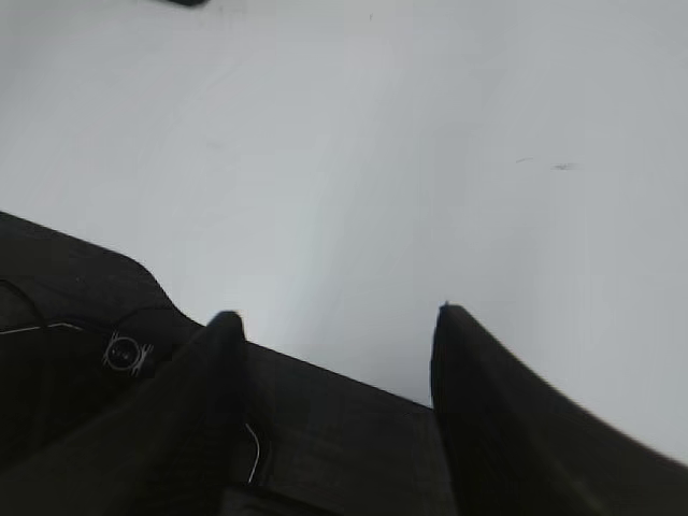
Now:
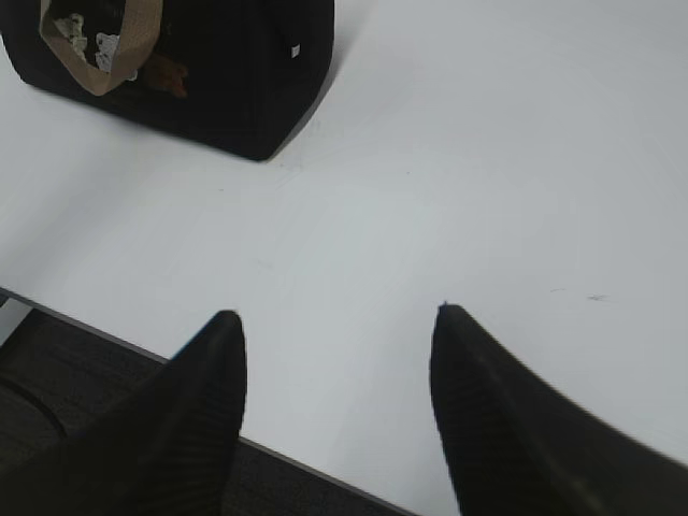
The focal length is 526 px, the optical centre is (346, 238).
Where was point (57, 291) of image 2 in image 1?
[13, 188]
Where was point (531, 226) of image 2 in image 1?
[518, 90]
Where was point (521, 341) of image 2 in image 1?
[494, 222]
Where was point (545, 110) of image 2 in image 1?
out of view
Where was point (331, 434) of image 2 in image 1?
[309, 322]
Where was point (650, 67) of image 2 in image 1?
out of view
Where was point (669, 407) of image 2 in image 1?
[628, 282]
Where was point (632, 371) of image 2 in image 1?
[599, 247]
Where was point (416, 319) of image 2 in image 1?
[390, 204]
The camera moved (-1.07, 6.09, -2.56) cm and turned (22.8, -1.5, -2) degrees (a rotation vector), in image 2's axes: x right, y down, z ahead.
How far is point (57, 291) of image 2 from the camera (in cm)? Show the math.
Match in image 1: (13, 188)
Lens distortion: small
Without the rotation = (13, 188) rotated by (-22.8, 1.5, 2) degrees = (18, 390)
Shift in y = 390 - 291 = 99 px
Pixels from centre = 390 - 238 = 152 px
Depth = (focal length × move down - pixels from centre × move ahead) / shift = (526 × 6.09 - 152 × (-2.56)) / 99 = (3203.34 - (-389.12)) / 99 = 3592.46 / 99 = 36.3 cm
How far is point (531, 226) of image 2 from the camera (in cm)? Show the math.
Match in image 1: (518, 90)
Lens distortion: small
Without the rotation = (518, 90) rotated by (-22.8, 1.5, 2) degrees = (530, 309)
Shift in y = 309 - 226 = 83 px
Pixels from centre = 309 - 238 = 71 px
Depth = (focal length × move down - pixels from centre × move ahead) / shift = (526 × 6.09 - 71 × (-2.56)) / 83 = (3203.34 - (-181.76)) / 83 = 3385.1 / 83 = 40.8 cm
